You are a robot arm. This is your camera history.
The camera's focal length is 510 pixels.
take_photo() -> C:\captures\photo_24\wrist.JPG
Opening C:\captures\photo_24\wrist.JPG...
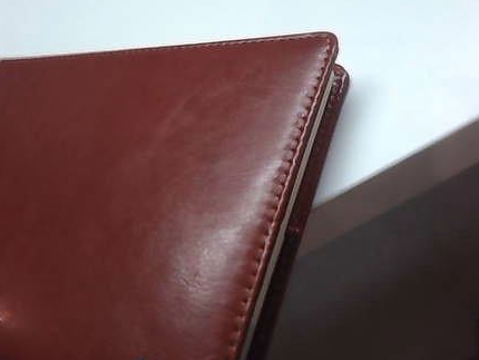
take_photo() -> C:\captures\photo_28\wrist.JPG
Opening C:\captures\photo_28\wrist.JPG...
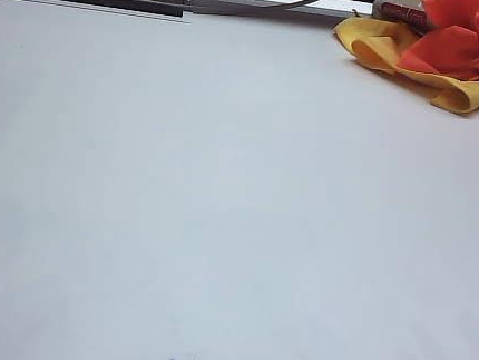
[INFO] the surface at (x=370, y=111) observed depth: 535 millimetres.
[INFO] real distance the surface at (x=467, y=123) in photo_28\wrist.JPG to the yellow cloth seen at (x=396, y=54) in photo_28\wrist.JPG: 146 millimetres.
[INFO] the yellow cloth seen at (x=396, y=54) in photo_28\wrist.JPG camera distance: 644 millimetres.
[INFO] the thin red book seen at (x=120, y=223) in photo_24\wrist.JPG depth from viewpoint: 185 millimetres.
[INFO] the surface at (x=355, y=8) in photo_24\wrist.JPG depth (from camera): 225 millimetres.
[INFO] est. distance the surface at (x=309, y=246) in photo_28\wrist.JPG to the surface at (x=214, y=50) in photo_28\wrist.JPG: 341 millimetres.
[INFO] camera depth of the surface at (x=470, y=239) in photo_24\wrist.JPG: 886 millimetres.
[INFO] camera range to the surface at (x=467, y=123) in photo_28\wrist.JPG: 545 millimetres.
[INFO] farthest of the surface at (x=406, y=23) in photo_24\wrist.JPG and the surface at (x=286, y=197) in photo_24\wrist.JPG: The surface at (x=406, y=23) in photo_24\wrist.JPG.
